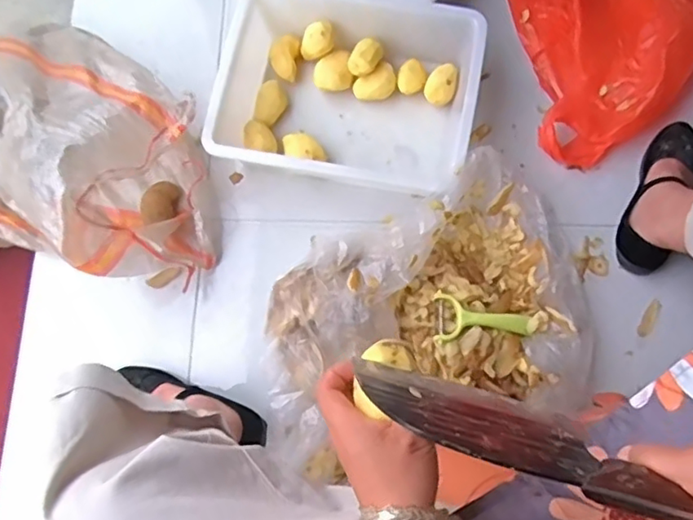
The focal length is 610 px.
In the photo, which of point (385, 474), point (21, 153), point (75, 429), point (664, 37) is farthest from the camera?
point (664, 37)

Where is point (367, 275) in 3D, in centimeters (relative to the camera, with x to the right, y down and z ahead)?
(2.7, 2.0, 77.1)

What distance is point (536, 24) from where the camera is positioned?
90.1 centimetres

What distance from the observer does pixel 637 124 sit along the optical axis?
826 millimetres

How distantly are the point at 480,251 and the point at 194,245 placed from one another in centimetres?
41.1

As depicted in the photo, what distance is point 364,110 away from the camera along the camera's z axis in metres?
0.91

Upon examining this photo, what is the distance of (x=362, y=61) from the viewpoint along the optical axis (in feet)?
2.83

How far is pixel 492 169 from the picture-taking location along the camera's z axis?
2.620 feet

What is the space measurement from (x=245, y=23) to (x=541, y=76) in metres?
0.44

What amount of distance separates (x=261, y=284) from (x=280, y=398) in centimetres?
19.1

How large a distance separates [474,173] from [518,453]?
514 millimetres

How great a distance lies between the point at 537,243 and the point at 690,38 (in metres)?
0.34

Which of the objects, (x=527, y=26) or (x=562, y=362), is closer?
(x=562, y=362)

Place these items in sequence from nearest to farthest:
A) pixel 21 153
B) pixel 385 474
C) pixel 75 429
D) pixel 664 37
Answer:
pixel 385 474
pixel 75 429
pixel 21 153
pixel 664 37

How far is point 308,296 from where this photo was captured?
0.77 meters

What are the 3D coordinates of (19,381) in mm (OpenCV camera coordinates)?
(-462, 171, 855)

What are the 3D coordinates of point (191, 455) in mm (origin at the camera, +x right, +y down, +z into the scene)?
(-115, 144, 447)

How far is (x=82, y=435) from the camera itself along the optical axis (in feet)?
1.59

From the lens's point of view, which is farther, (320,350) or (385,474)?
(320,350)

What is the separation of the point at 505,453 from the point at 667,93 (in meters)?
0.67

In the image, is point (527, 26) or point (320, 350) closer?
point (320, 350)

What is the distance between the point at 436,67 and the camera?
2.902ft

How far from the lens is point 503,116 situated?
35.17 inches
